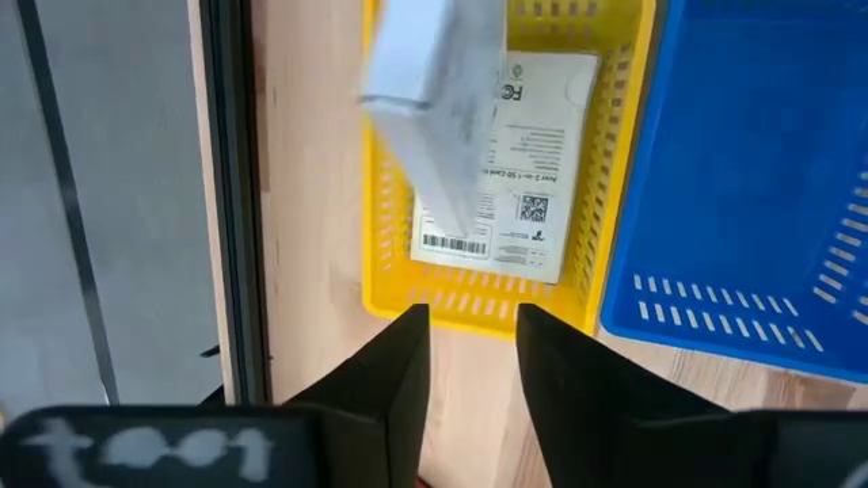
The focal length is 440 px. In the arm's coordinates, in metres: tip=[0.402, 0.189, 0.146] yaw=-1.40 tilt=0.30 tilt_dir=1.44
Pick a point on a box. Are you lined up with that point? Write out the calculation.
Box: pixel (510, 246)
Where the gripper would land: (528, 223)
Gap right in the picture ≈ -0.008 m
Gap up in the picture ≈ -0.013 m
Picture right, in the arm's axes = (cos(yaw), sin(yaw)) = (cos(-1.40), sin(-1.40)) = (0.170, -0.985)
Picture up, in the arm's axes = (-sin(yaw), cos(yaw)) = (0.985, 0.170)
Move = gap right · picture right + gap up · picture up = -0.008 · (0.170, -0.985) + (-0.013) · (0.985, 0.170) = (-0.014, 0.006) m
Goal = tip + move = (0.402, 0.189) + (-0.014, 0.006) = (0.388, 0.195) m
Length of the move = √((-0.014)² + 0.006²) = 0.015 m
Lined up (within 0.02 m)? 0.015 < 0.02, so yes
